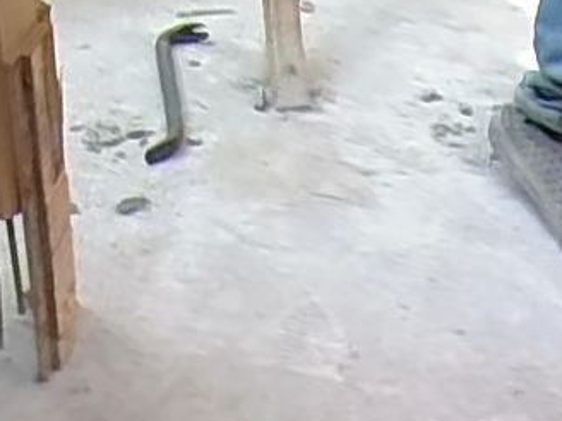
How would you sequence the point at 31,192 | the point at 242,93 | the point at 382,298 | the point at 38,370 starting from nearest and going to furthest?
the point at 31,192 → the point at 38,370 → the point at 382,298 → the point at 242,93

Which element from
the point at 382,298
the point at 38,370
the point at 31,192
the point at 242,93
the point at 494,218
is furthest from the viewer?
the point at 242,93

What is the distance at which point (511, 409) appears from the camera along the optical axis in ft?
2.329

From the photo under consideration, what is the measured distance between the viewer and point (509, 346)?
0.765m

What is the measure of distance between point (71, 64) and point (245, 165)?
256mm

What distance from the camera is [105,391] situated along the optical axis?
28.35 inches

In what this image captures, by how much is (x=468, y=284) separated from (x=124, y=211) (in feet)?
1.010

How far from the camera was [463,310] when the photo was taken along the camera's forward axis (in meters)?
0.797

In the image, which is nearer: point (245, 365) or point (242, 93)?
point (245, 365)

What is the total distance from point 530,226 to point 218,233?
0.908ft

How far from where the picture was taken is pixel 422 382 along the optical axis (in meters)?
0.730

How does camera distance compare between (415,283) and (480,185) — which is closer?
(415,283)

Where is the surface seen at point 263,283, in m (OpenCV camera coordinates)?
(-0.014, 0.058, 0.809)

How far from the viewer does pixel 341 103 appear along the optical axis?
3.556ft

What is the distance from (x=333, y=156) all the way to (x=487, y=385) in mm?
322

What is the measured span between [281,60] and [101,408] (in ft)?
1.574

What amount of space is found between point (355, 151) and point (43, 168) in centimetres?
41.8

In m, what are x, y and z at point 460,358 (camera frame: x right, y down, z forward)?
(0.134, 0.111, 0.750)

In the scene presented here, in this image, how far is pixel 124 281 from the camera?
0.810 metres

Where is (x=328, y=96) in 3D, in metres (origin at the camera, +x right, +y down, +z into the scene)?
(0.051, -0.124, 1.090)

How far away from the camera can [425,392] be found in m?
0.721

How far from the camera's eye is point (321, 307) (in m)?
0.791

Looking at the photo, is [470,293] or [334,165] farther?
[334,165]
